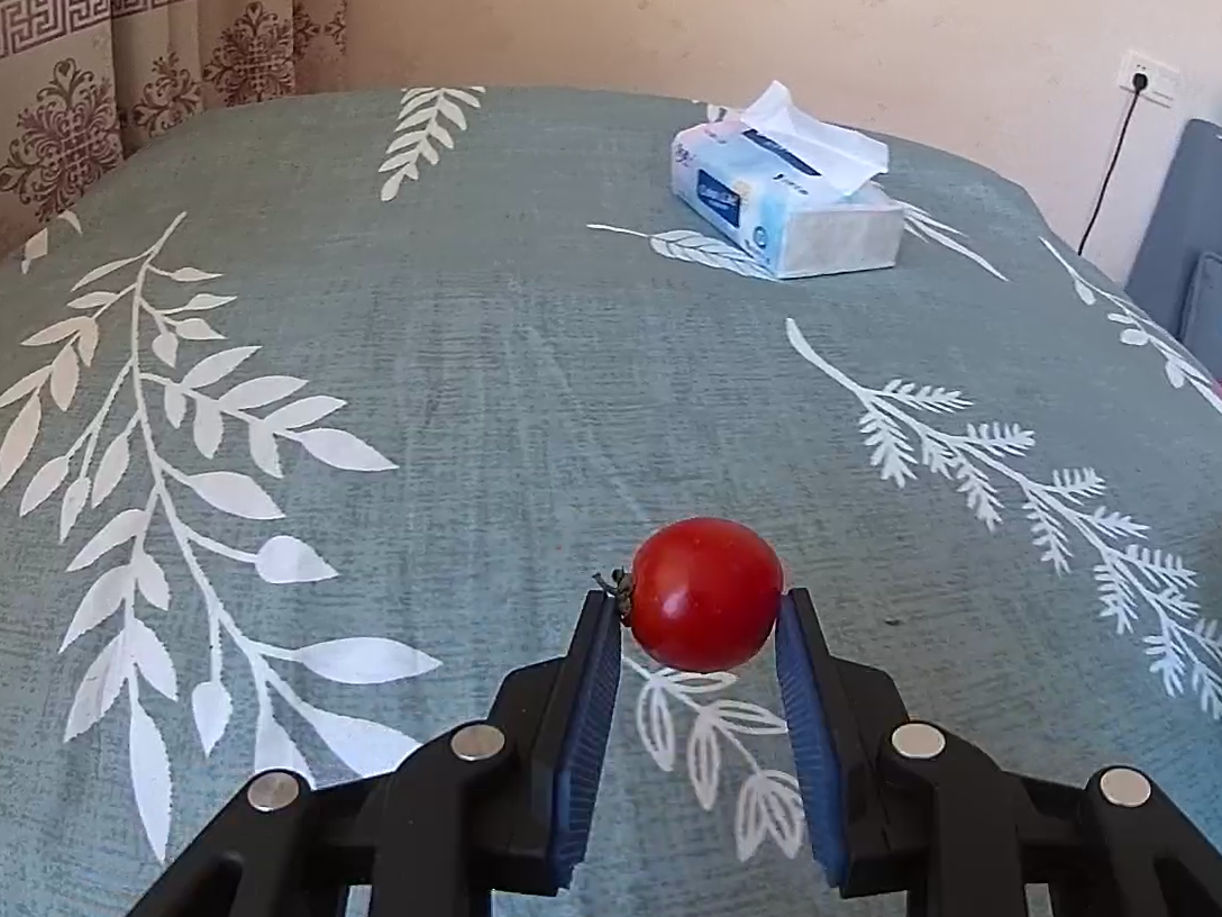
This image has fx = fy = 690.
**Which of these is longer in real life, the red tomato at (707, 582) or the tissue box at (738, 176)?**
The tissue box.

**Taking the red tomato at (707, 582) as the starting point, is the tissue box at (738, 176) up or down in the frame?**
Up.

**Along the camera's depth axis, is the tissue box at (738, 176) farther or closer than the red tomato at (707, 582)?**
Farther.

